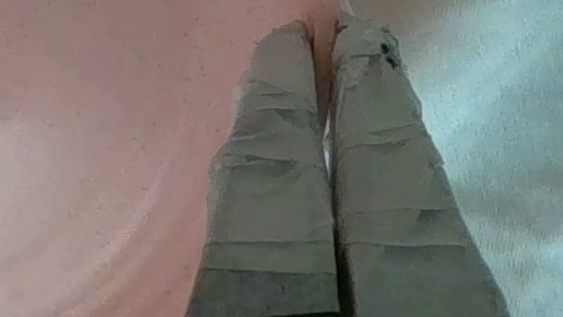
From the camera's point of view, which is nearer: the spot at <227, 45> or the spot at <59, 213>?
A: the spot at <227, 45> B: the spot at <59, 213>
A
Say the depth of the spot at <502, 188>.
A: 0.156 metres B: 0.083 metres
A
the depth at the spot at <505, 83>?
A: 0.709 metres B: 0.322 metres C: 0.147 metres
C
Distance of the spot at <90, 32> from the lens?
A: 0.156 metres B: 0.072 metres
A
From the camera, how far is the spot at <184, 15>?
A: 0.149 metres B: 0.320 metres C: 0.032 metres D: 0.069 metres
A
Guess how far the spot at <550, 173> is from the lens.
A: 0.307 metres B: 0.152 metres C: 0.620 metres D: 0.075 metres
B
Based on this photo, what's the distance between the spot at <502, 188> and the spot at <59, 213>?
A: 0.102 metres B: 0.063 metres C: 0.040 metres D: 0.025 metres
A
Checking: how far is the spot at <184, 15> from the spot at <505, 83>?
A: 0.069 metres B: 0.040 metres C: 0.119 metres D: 0.023 metres
A
